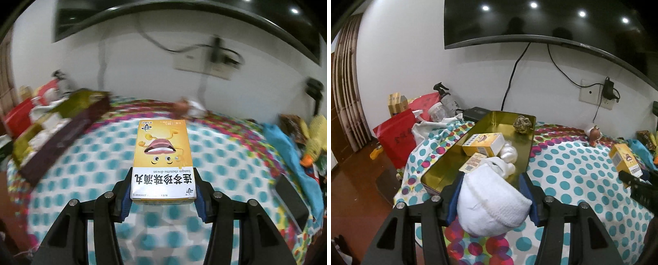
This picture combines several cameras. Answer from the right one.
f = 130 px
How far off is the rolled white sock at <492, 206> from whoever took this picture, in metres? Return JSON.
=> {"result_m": 0.073}
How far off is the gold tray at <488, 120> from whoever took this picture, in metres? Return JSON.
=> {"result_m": 0.416}
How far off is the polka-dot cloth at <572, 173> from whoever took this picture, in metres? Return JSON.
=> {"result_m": 0.245}
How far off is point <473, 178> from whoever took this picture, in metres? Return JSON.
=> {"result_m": 0.090}
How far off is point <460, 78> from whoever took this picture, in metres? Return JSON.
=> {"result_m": 0.508}
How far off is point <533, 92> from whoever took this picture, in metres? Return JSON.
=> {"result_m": 0.439}
